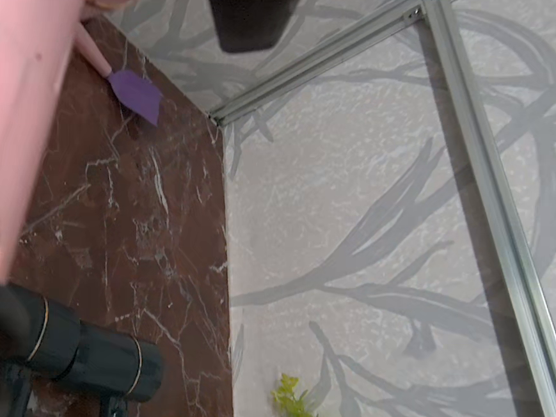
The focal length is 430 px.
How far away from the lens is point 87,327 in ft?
1.256

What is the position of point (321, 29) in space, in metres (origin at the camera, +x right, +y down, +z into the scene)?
(0.061, -0.289, 0.859)

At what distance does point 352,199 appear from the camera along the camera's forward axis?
30.00 inches

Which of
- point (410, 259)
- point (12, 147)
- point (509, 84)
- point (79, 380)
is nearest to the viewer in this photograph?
point (12, 147)

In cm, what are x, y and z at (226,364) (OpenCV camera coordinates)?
(-8.1, 23.4, 67.7)

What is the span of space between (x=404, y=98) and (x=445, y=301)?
0.314 metres

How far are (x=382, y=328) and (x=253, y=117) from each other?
1.549ft

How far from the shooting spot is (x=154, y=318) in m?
0.551

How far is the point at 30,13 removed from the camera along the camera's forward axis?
0.068m

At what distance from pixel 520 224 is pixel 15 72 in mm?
631

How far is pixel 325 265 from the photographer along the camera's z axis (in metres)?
0.736

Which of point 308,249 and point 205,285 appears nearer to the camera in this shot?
point 205,285

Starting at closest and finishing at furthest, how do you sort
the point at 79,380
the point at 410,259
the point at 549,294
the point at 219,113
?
the point at 79,380, the point at 549,294, the point at 410,259, the point at 219,113

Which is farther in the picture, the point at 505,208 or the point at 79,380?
the point at 505,208

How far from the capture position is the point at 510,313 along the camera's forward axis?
61.1 cm

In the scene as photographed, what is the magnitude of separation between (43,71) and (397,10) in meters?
0.839

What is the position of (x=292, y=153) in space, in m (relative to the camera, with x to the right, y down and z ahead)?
(0.016, -0.090, 0.852)

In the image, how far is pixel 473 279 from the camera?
64.2 cm

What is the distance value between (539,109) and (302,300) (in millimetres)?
381

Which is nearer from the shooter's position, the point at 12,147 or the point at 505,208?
the point at 12,147

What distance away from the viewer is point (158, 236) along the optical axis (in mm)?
615

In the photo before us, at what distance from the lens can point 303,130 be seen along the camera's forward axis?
0.862 metres

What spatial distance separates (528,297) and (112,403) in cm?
47.4
